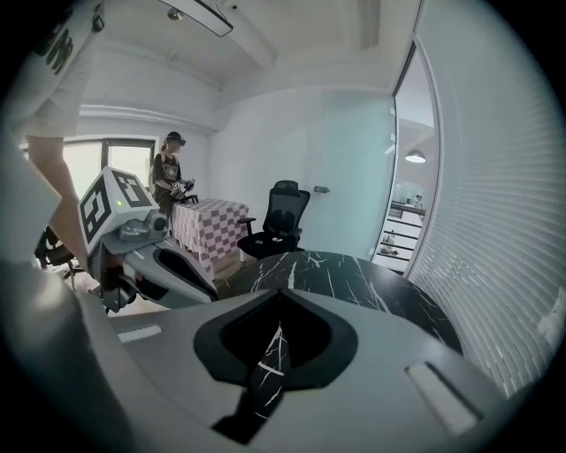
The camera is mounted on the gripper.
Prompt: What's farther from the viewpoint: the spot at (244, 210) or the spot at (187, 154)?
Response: the spot at (187, 154)

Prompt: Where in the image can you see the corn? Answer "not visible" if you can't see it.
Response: not visible

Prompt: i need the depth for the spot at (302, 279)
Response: roughly 0.47 m

